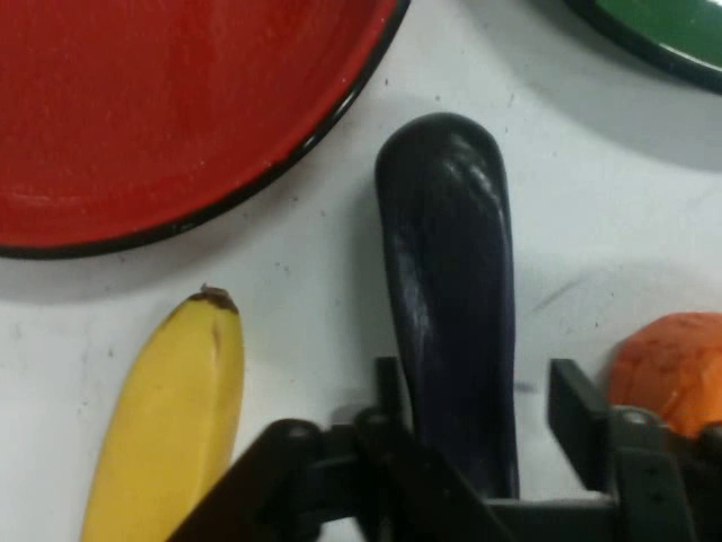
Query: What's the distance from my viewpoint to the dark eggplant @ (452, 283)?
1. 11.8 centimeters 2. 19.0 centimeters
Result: 2
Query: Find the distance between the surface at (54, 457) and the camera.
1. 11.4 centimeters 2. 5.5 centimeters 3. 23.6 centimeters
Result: 3
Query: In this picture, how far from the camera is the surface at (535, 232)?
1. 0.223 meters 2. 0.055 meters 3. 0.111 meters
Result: 1
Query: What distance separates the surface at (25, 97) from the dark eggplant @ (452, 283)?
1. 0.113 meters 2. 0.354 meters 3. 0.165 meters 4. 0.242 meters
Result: 3
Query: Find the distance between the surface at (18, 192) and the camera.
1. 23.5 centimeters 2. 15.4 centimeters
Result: 1
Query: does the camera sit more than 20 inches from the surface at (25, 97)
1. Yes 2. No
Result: 2
